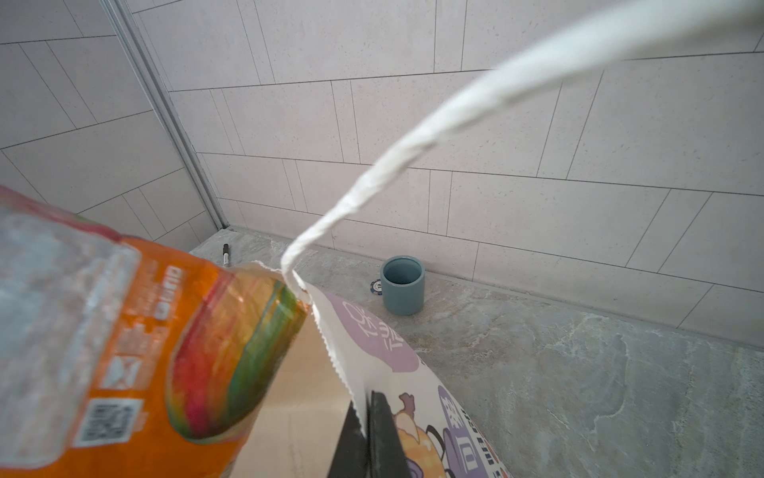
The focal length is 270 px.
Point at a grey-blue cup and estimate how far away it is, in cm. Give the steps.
Location: (401, 271)
Opposite edges: (381, 285), (424, 285)
Size in pixels = 424 - 381 = 43 px
Physical size ~ 7.0 cm
Distance from the camera = focal length * physical size / size in pixels = 270 * 7.0 / 43 = 44.0 cm
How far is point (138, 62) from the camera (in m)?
0.582
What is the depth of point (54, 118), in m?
0.505
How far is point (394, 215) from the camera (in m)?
0.553
